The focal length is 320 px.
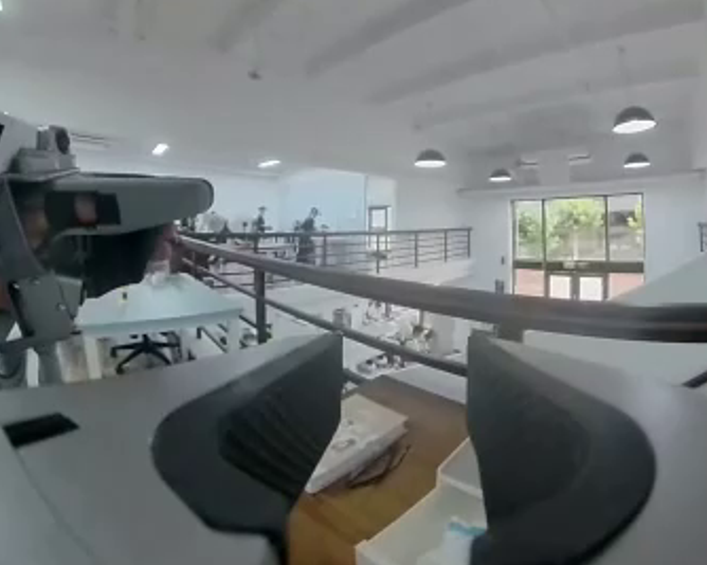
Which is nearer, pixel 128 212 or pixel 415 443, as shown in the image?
pixel 128 212

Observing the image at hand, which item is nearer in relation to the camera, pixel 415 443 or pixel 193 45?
pixel 415 443

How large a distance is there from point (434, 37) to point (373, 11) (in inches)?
39.94

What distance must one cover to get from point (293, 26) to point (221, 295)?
3735 mm

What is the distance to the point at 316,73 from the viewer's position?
4591 millimetres

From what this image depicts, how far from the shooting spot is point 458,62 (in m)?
4.118

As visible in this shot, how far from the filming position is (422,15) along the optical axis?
287.2 centimetres

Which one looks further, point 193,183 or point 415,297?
point 415,297

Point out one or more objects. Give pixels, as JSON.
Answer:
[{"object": "box", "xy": [396, 559]}]

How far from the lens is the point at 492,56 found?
370.1 cm

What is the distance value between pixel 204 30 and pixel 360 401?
4.883 m

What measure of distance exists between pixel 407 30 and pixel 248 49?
2508 millimetres

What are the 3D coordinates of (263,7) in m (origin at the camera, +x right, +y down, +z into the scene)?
(-1.199, -3.074, 2.802)

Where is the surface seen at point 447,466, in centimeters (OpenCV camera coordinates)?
(14.4, 31.3, 51.8)

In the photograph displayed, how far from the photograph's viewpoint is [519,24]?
9.392ft

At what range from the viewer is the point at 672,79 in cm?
282.5

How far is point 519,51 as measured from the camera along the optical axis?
3.402 meters

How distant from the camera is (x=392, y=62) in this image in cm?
427.7
